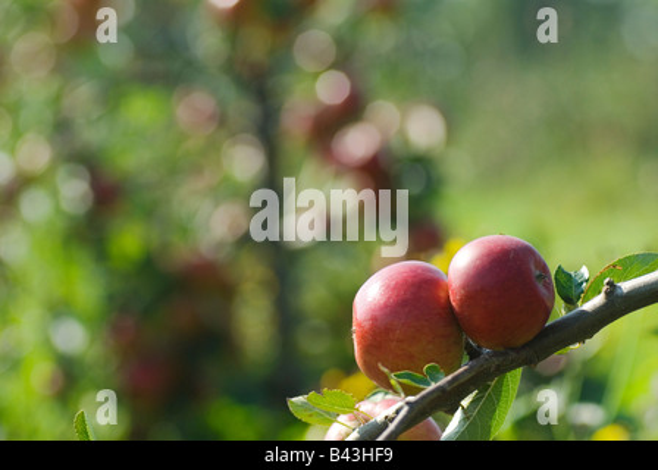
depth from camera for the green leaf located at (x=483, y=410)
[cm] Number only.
83.2

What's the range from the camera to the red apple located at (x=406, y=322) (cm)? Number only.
86.4

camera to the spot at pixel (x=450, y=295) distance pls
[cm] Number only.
86.3

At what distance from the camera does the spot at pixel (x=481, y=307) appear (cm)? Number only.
84.0

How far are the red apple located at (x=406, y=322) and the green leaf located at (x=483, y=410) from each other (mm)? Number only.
74

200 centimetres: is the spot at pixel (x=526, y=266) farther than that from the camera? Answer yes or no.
No

